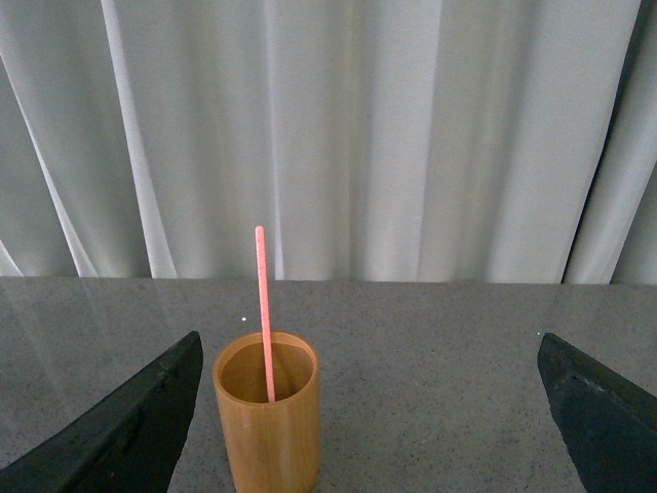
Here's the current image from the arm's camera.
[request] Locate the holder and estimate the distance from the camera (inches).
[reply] <265, 431>, 11.4 in
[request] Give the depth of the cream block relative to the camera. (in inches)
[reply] I can't find the cream block in this picture.
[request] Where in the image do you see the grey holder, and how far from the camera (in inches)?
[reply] I don't see a grey holder.
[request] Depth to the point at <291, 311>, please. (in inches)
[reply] 22.8 in.
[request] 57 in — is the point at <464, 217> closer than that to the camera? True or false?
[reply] True.
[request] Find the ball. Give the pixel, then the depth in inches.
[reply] The camera can't see the ball from here.
